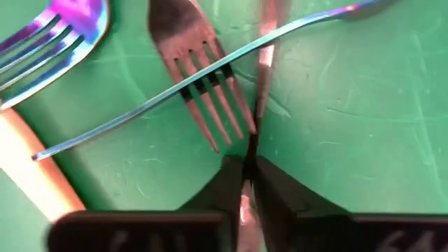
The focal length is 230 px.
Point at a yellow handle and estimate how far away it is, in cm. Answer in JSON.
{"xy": [38, 177], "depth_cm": 8.9}
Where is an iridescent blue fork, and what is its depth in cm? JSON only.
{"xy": [73, 19], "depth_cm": 7.8}
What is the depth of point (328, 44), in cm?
7.5
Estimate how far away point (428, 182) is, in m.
0.088
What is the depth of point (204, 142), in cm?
8.6
